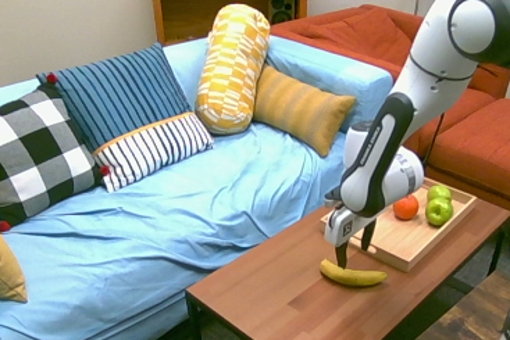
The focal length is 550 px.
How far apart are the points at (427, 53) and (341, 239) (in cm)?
45.6
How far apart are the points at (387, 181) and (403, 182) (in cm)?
4.4
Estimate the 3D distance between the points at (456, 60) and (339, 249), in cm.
51.9
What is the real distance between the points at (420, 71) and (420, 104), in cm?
5.3
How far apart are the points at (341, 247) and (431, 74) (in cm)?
47.7
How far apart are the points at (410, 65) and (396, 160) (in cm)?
20.9
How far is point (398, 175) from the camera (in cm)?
104.0
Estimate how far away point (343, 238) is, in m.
1.193
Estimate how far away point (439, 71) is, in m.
0.867
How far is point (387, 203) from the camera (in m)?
1.037
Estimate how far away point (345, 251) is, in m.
1.242
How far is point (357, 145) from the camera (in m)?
1.093
